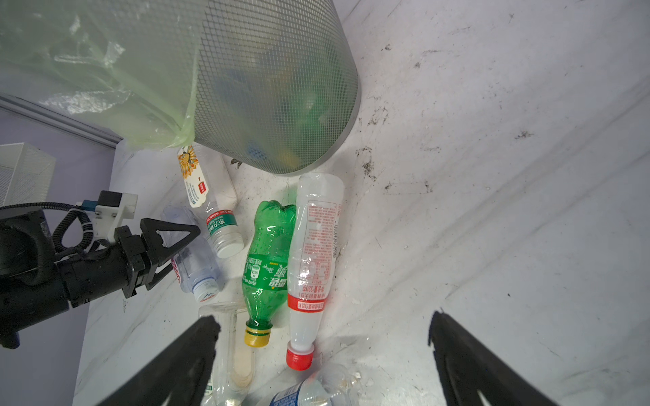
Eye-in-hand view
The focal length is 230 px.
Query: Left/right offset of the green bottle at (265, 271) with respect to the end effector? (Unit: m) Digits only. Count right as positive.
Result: -0.068
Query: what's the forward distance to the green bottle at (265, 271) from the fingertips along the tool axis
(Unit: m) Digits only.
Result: 0.141
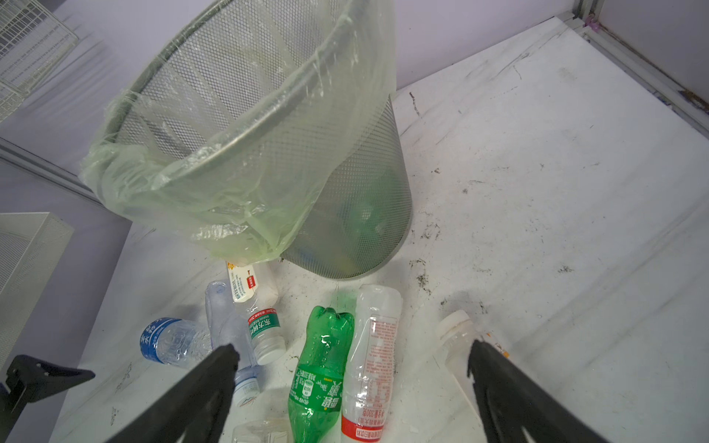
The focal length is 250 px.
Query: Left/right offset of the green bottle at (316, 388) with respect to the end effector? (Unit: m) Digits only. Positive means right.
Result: -0.040
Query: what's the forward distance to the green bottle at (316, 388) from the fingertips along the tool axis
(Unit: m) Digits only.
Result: 0.105
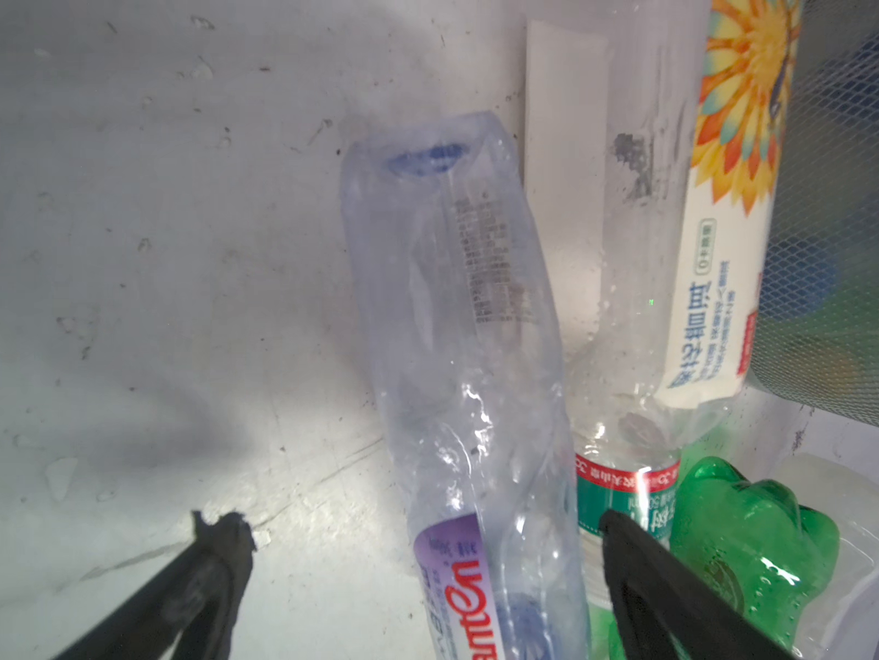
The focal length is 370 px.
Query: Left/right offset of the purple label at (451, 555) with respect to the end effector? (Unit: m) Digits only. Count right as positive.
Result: 0.005
